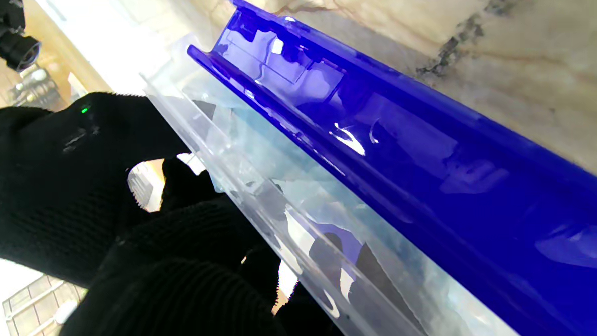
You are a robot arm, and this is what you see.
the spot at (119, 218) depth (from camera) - 4.3 inches
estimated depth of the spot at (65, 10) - 24.3 inches
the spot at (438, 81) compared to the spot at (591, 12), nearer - the spot at (591, 12)
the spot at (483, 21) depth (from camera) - 2.5 inches
